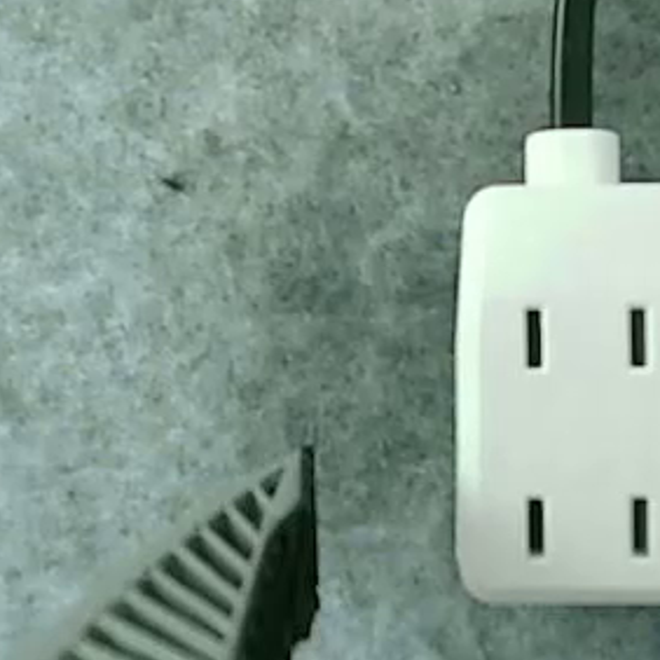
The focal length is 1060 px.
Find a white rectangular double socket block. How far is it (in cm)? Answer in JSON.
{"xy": [588, 326], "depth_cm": 11.5}
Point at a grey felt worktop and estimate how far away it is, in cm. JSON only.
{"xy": [36, 97], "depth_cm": 14.5}
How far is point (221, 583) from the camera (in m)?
0.096
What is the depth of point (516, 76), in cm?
14.3
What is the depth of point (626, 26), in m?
0.142
